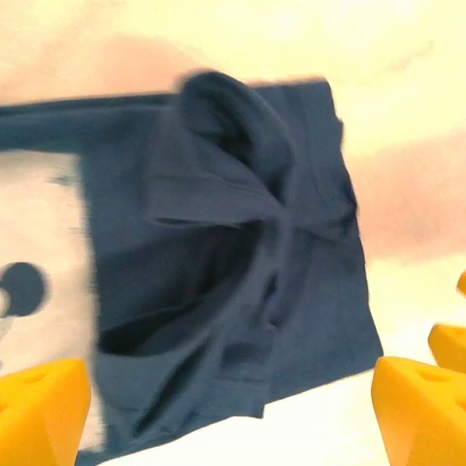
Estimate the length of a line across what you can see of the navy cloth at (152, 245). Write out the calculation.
Real size ≈ 22.5 cm
Edge pixels: (125, 97), (186, 432)
Size in the image = √((186 - 125)² + (432 - 97)²) = 341 px
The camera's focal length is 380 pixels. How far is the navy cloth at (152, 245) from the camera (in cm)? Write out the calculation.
Distance = focal length × real size / size in the image = 380 × 22.5 / 341 = 25.1 cm
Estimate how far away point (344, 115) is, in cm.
30.0
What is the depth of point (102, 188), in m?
0.226
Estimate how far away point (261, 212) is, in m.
0.211
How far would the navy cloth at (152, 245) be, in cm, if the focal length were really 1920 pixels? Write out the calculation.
Distance = focal length × real size / size in the image = 1920 × 22.5 / 341 = 126.7 cm
